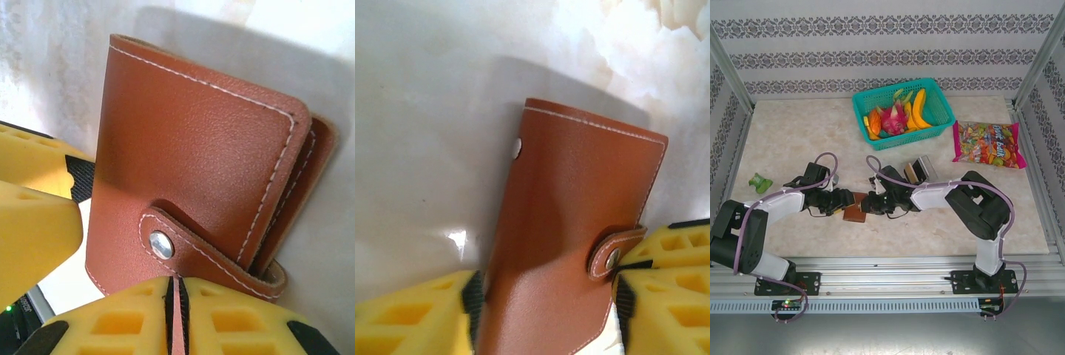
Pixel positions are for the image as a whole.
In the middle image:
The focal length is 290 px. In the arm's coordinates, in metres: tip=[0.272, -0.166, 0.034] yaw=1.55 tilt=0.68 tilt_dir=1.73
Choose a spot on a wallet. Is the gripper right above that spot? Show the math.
Wallet: at (566, 207)
Spot straight below the gripper: (540, 278)
Offset right in the picture ≈ 0.009 m
Offset up in the picture ≈ 0.024 m
Picture right, in the arm's axes = (cos(yaw), sin(yaw)) = (cos(1.55), sin(1.55)) = (0.021, 1.000)
Picture up, in the arm's axes = (-sin(yaw), cos(yaw)) = (-1.000, 0.021)
Move = offset right × picture right + offset up × picture up = 0.009 × (0.021, 1.000) + 0.024 × (-1.000, 0.021) = (-0.024, 0.010) m
Goal = tip + move = (0.272, -0.166) + (-0.024, 0.010) = (0.248, -0.156) m
Length of the move = √((-0.024)² + 0.010²) = 0.026 m
Lined up (within 0.02 m)? 0.026 ≥ 0.02, so no
